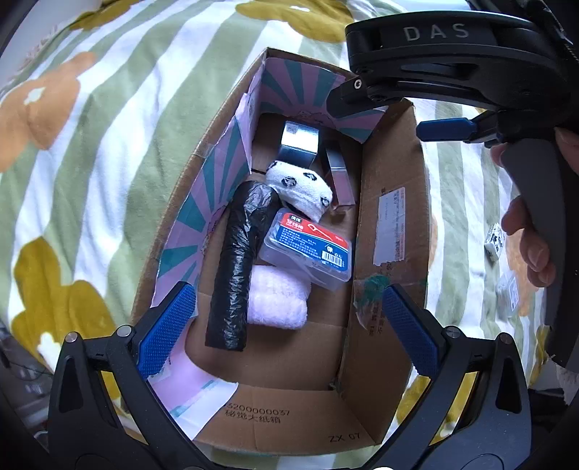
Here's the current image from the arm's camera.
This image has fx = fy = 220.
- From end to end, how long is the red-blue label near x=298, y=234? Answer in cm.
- 6.7 cm
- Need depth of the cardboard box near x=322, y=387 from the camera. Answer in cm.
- 17.8 cm
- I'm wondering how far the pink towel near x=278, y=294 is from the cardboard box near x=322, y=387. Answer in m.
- 0.118 m
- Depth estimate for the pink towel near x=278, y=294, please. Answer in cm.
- 17.3 cm
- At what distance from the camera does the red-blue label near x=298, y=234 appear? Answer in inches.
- 7.4 in
